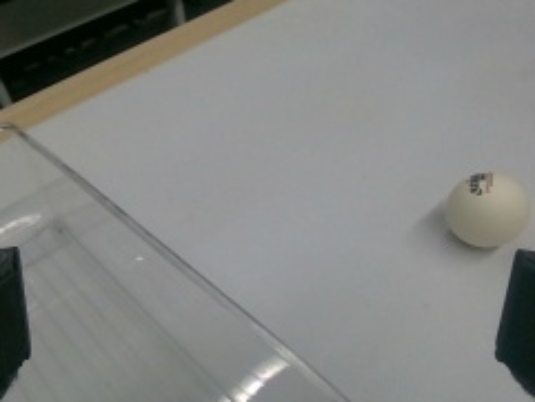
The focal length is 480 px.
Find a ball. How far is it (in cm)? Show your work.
Position in the image: (489, 209)
Edge pixels: (470, 176), (504, 243)
Apparent span = √((504 - 470)² + (243 - 176)²) = 75 px
True span ≈ 3.9 cm
Depth = focal length × true span / apparent span = 480 × 3.9 / 75 = 25.0 cm
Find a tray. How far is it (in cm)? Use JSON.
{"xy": [116, 334], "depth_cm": 26.1}
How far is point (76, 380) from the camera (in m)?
0.244
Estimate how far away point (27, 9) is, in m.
1.635
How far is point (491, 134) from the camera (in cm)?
34.2
